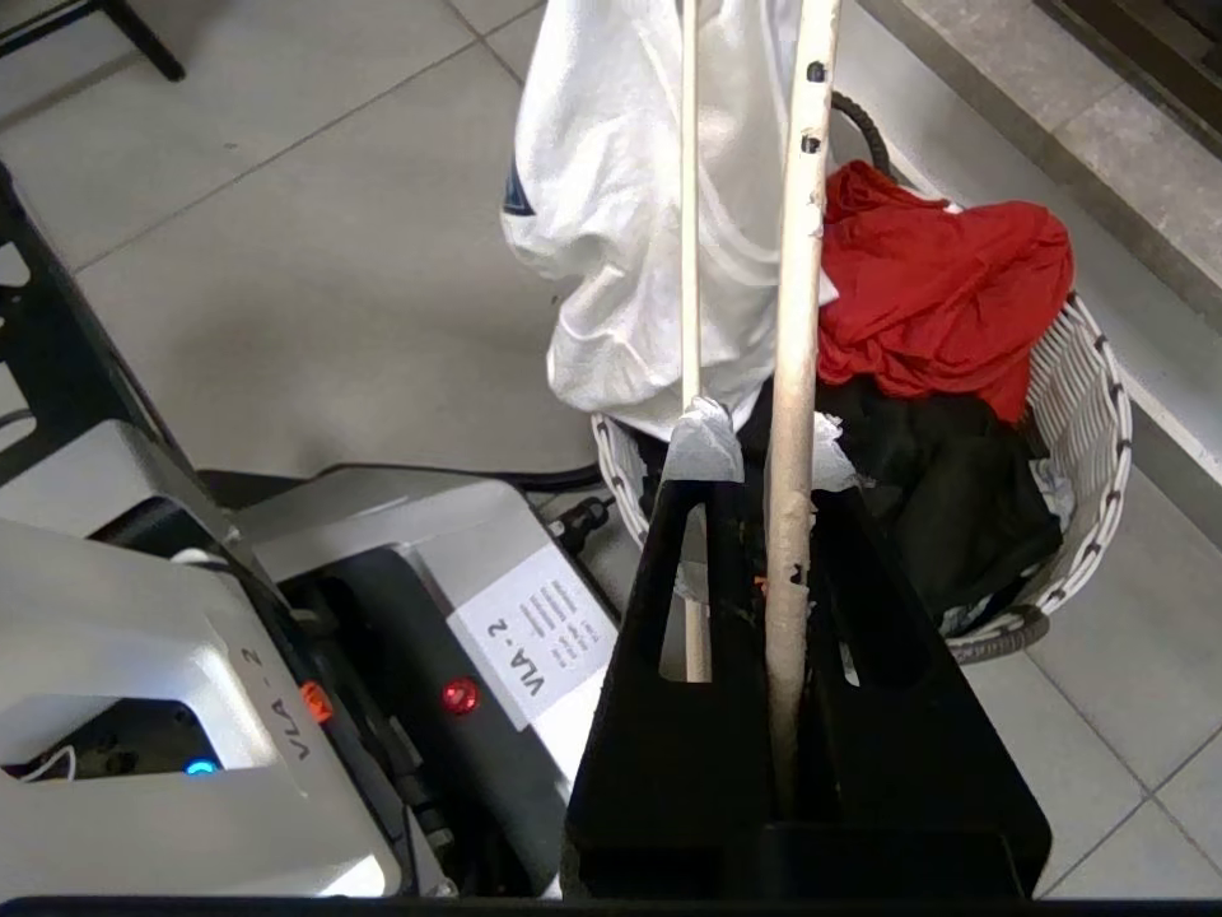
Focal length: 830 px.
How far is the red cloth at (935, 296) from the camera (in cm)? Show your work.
Actual size ~ 13.3 cm
Endpoints: (914, 396), (953, 214)
Size in pixels = sqrt((953 - 914)**2 + (396 - 214)**2) = 186 px
Distance from the camera = focal length * actual size / size in pixels = 830 * 13.3 / 186 = 59.3 cm
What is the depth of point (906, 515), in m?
0.563
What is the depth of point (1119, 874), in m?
0.755
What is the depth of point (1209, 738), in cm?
78.7
